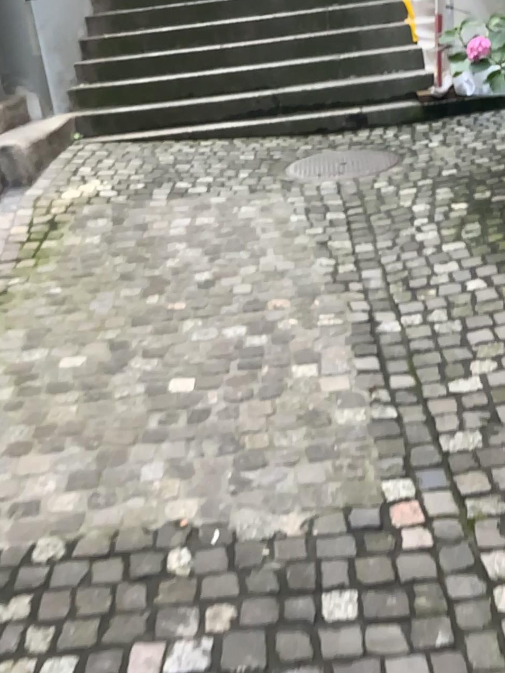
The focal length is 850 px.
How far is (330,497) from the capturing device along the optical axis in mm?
2278

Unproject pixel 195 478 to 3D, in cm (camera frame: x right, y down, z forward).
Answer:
(-16, 40, 243)

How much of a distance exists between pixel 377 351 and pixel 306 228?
138 centimetres

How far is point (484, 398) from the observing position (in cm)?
261

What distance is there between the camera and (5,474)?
257cm

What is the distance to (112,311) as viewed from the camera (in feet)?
11.7

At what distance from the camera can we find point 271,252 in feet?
13.1

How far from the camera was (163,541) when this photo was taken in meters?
2.18

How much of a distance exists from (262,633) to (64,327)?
1.93 metres

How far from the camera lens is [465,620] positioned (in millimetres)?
1826

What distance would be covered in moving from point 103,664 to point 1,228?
3.33m

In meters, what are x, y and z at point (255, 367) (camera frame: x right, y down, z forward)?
(0.01, 0.11, 2.98)

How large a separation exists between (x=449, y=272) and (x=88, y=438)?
165cm

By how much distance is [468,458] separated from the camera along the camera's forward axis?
2.35m

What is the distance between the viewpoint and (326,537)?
6.99ft

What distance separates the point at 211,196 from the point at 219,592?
10.4 ft

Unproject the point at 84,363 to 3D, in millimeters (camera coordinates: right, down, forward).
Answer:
(-617, 99, 3166)
